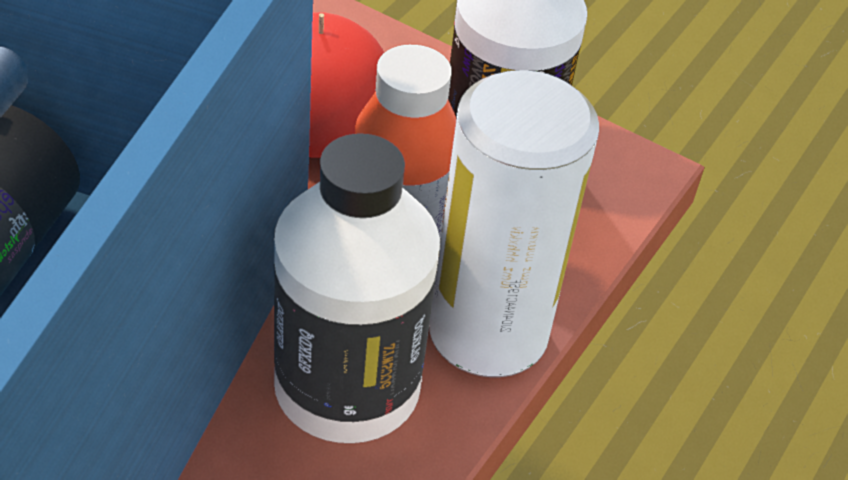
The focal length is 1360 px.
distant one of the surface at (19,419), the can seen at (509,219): the can seen at (509,219)
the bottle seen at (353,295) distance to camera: 49.0 cm
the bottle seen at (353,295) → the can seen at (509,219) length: 6.7 cm
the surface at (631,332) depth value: 139.0 cm
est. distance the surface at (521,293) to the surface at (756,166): 109.5 cm
